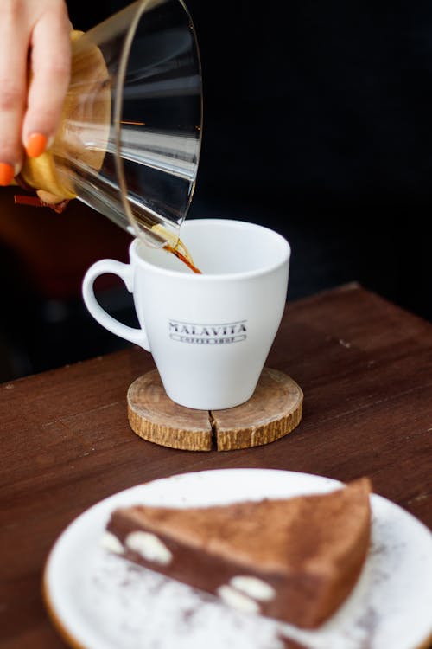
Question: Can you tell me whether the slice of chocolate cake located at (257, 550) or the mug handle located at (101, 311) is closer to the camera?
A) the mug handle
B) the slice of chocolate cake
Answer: B

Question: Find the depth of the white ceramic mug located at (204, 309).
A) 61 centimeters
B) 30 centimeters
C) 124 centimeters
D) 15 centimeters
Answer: A

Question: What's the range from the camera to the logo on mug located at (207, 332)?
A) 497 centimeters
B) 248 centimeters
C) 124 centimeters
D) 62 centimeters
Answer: D

